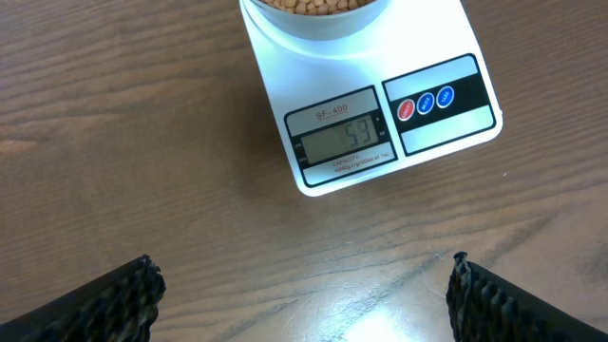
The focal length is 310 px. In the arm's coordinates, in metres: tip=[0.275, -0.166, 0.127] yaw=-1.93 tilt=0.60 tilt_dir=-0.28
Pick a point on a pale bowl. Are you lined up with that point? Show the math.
Pale bowl: at (313, 21)
Spot straight below the gripper: (314, 243)
Gap right in the image ~ 0.000 m
Gap up in the image ~ 0.128 m
Image right, in the arm's axes = (cos(yaw), sin(yaw)) = (cos(-1.93), sin(-1.93)) = (-0.352, -0.936)
Image up, in the arm's axes = (-sin(yaw), cos(yaw)) = (0.936, -0.352)
Move = gap right * image right + gap up * image up = 0.000 * (-0.352, -0.936) + 0.128 * (0.936, -0.352) = (0.120, -0.045) m
Goal = tip + move = (0.275, -0.166) + (0.120, -0.045) = (0.395, -0.211) m
Distance to move = sqrt(0.120**2 + (-0.045)**2) = 0.128 m
Lined up (within 0.02 m)? 0.128 >= 0.02, so no
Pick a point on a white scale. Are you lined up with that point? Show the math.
White scale: at (370, 104)
Spot straight below the gripper: (314, 243)
Gap right in the image ~ 0.038 m
Gap up in the image ~ 0.098 m
Image right, in the arm's axes = (cos(yaw), sin(yaw)) = (cos(-1.93), sin(-1.93)) = (-0.352, -0.936)
Image up, in the arm's axes = (-sin(yaw), cos(yaw)) = (0.936, -0.352)
Move = gap right * image right + gap up * image up = 0.038 * (-0.352, -0.936) + 0.098 * (0.936, -0.352) = (0.078, -0.070) m
Goal = tip + move = (0.275, -0.166) + (0.078, -0.070) = (0.353, -0.236) m
Distance to move = sqrt(0.078**2 + (-0.070)**2) = 0.105 m
Lined up (within 0.02 m)? 0.105 >= 0.02, so no
